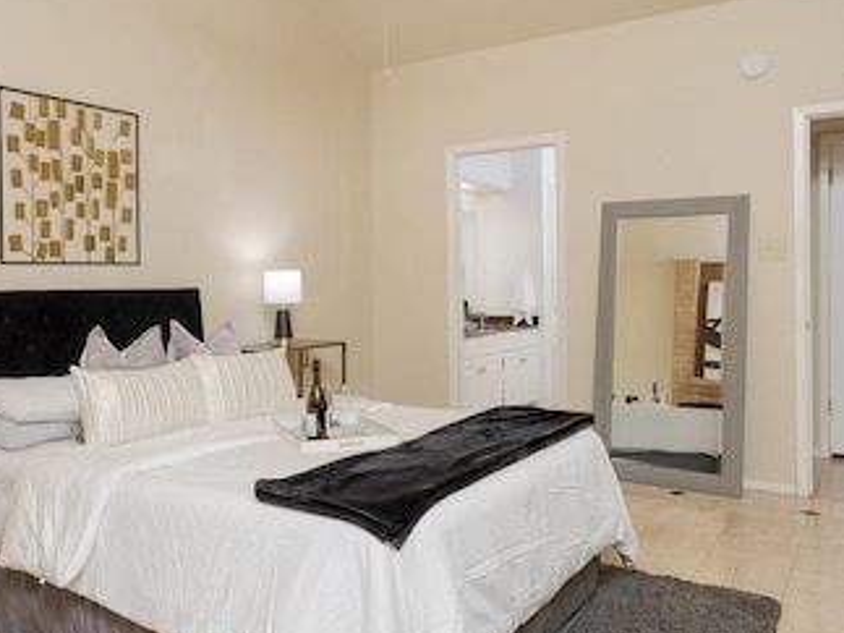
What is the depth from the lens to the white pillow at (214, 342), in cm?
346.5
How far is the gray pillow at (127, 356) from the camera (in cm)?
320.7
